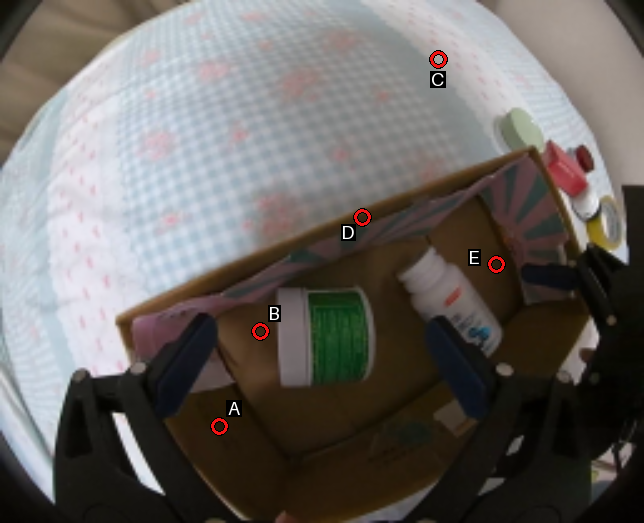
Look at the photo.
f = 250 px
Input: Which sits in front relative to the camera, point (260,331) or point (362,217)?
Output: point (362,217)
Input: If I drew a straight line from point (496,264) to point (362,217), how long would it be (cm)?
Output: ~18.9 cm
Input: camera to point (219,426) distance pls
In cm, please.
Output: ~12.0 cm
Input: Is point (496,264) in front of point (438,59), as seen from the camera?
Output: yes
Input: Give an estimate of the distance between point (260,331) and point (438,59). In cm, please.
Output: ~40.3 cm
